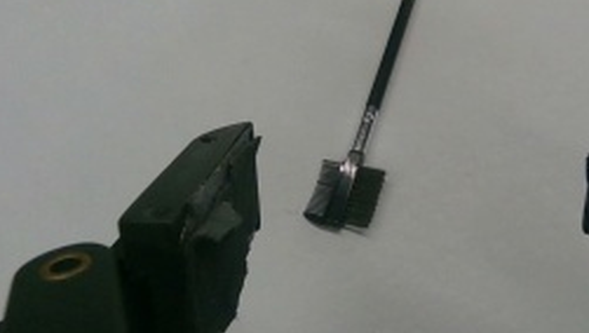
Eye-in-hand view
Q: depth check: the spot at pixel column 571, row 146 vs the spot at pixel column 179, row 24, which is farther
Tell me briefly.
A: That's the spot at pixel column 179, row 24.
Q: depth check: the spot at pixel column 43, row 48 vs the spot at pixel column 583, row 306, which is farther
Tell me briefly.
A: That's the spot at pixel column 43, row 48.
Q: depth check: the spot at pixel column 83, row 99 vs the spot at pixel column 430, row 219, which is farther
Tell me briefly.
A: That's the spot at pixel column 83, row 99.
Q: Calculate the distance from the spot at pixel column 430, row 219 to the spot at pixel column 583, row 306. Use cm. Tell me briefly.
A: Around 5.7 cm.
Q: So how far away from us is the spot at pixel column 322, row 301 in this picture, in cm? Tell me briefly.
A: Roughly 17.6 cm from the viewpoint.
